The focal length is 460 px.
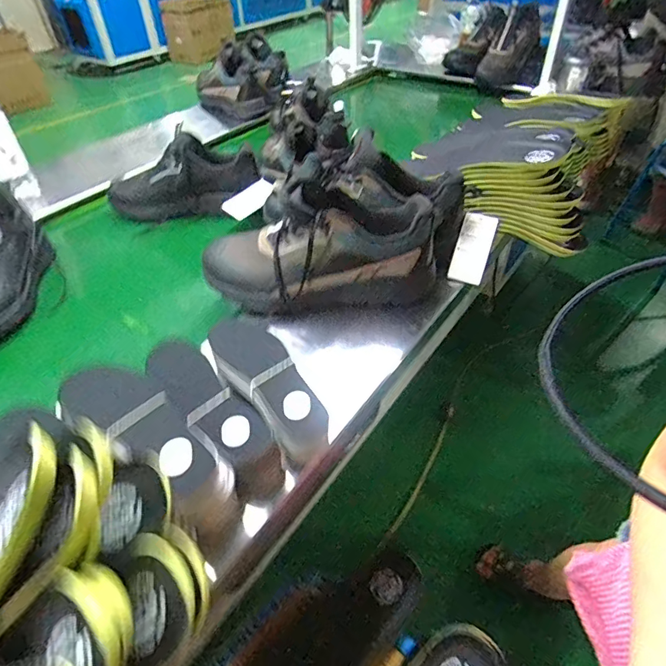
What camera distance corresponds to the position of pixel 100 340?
70.8cm

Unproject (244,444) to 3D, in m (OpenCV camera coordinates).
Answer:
(-0.088, 0.110, 0.455)

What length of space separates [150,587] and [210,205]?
0.784 m

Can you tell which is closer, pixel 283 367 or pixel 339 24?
pixel 283 367

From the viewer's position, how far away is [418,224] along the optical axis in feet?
2.012

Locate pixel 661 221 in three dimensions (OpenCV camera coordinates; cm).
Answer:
(158.3, -53.8, 220.4)

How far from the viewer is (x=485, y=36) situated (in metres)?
1.601

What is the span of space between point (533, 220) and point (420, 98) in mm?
1332

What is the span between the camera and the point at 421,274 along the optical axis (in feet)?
2.098

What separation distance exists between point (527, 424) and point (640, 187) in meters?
2.025

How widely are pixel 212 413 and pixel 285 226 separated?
0.962 ft

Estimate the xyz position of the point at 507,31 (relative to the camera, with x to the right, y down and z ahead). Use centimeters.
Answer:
(58.1, -100.2, 152.1)

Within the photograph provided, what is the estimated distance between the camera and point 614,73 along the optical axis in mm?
1450

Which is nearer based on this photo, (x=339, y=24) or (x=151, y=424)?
(x=151, y=424)

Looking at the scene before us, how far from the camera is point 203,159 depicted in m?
0.888

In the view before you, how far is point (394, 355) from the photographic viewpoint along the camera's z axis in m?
0.769

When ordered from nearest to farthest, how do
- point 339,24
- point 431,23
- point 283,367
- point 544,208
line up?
point 283,367 < point 544,208 < point 431,23 < point 339,24

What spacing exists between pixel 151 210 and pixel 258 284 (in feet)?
1.464

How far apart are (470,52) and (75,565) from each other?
6.050 feet

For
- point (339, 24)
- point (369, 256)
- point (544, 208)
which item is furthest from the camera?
point (339, 24)

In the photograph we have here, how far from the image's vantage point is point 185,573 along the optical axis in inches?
10.51

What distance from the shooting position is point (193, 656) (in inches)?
22.26

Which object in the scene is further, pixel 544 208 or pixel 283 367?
pixel 544 208
